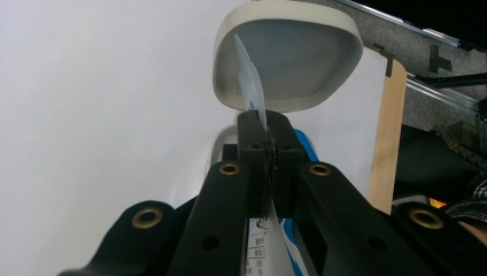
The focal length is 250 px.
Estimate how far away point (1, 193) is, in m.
0.220
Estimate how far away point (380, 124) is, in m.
0.330
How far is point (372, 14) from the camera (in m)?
1.274
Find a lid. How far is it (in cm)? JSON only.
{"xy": [300, 37], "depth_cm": 12.1}
